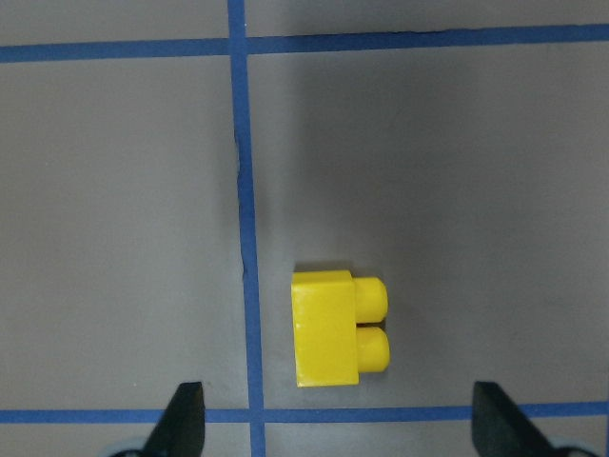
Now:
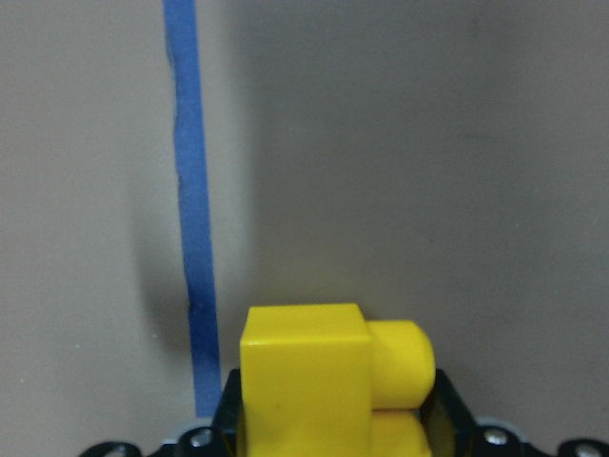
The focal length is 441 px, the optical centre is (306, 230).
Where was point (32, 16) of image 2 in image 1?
[162, 117]
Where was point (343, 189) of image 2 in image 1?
[326, 208]
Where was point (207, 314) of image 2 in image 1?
[251, 277]
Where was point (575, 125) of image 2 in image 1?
[452, 174]
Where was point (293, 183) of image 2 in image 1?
[299, 205]
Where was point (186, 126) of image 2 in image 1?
[241, 174]
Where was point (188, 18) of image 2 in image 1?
[244, 118]
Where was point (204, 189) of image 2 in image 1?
[250, 208]
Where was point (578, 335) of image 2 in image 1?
[459, 291]
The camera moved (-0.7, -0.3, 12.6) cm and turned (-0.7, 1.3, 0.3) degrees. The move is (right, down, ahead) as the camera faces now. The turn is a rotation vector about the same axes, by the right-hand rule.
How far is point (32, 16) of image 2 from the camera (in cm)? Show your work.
Same point in image 1: (162, 117)
Lens distortion: small
With the camera's turn undone = (162, 117) rotated by (0.7, -1.3, -0.3) degrees = (150, 111)
Parallax in x = 150 - 32 = 118 px
Pixels from centre = 150 - 306 = -156 px
Depth = (focal length × move right - pixels from centre × move ahead) / parallax = (441 × (-0.7) - (-156) × 12.6) / 118 = (-308.7 - (-1965.6)) / 118 = 1656.9 / 118 = 14.0 cm
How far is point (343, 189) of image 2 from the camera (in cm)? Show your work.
Same point in image 1: (326, 208)
Lens distortion: small
With the camera's turn undone = (326, 208) rotated by (0.7, -1.3, -0.3) degrees = (316, 203)
Parallax in x = 316 - 343 = -27 px
Pixels from centre = 316 - 306 = 10 px
Depth = (focal length × move right - pixels from centre × move ahead) / parallax = (441 × (-0.7) - 10 × 12.6) / (-27) = (-308.7 - 126) / (-27) = -434.7 / (-27) = 16.1 cm
